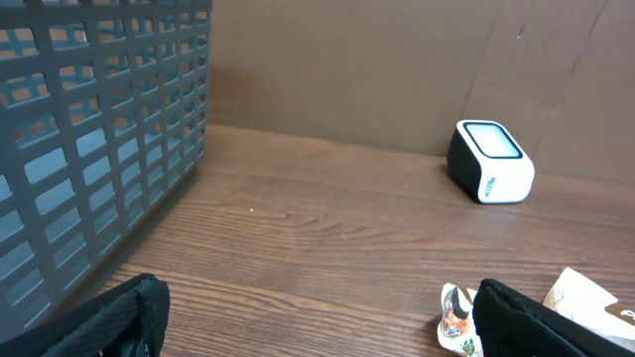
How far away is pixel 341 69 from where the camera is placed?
0.565 metres

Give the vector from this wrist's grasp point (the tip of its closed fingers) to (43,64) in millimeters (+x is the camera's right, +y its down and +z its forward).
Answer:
(-147, -95, 75)

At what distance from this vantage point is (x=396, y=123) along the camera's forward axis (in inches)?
23.40

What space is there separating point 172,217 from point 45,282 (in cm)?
17.2

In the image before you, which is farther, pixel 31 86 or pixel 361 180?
pixel 361 180

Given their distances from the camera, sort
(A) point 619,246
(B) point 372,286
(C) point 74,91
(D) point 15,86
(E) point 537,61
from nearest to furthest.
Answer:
(D) point 15,86
(C) point 74,91
(B) point 372,286
(A) point 619,246
(E) point 537,61

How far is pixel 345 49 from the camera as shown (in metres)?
0.548

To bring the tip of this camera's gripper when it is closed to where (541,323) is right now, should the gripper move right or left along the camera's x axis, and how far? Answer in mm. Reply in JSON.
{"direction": "right", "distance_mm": 48}

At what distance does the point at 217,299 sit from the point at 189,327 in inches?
1.30

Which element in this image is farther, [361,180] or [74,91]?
[361,180]

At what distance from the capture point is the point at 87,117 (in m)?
0.221

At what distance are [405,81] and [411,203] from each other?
9.01 inches

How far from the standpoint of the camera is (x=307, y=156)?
55.5cm

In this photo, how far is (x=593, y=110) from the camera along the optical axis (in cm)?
53.0

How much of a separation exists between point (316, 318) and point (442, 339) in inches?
4.06

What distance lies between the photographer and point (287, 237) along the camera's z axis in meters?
0.369

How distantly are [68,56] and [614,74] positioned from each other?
27.26 inches

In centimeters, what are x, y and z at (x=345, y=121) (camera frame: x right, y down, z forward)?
(4.9, -10.9, 60.8)

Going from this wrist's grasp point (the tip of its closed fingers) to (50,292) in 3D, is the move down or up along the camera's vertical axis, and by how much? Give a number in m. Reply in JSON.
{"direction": "down", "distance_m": 0.042}

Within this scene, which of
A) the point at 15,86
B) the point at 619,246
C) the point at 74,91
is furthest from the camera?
the point at 619,246

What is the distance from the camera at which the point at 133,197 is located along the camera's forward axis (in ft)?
0.931

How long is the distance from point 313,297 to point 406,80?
0.410 meters

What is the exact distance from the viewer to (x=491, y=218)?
442 millimetres

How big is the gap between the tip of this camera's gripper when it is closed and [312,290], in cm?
22.4

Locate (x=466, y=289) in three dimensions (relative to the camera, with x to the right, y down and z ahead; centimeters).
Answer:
(14.4, 10.7, 31.3)

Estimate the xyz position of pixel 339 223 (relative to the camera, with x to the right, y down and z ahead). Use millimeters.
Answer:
(25, 55, 400)

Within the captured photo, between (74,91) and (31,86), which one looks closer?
(31,86)
